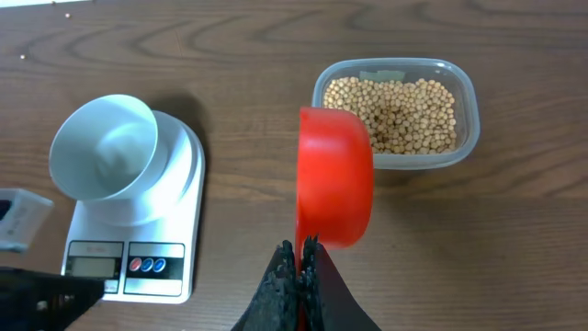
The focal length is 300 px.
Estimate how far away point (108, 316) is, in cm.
32.9
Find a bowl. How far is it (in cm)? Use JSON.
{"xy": [102, 148], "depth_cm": 35.5}
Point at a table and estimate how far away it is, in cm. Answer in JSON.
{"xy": [514, 248], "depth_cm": 30.7}
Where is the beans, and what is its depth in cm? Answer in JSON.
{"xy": [395, 114], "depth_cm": 32.0}
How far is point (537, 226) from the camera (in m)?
0.312
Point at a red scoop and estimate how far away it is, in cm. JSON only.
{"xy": [335, 175], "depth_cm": 10.8}
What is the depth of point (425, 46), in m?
0.402
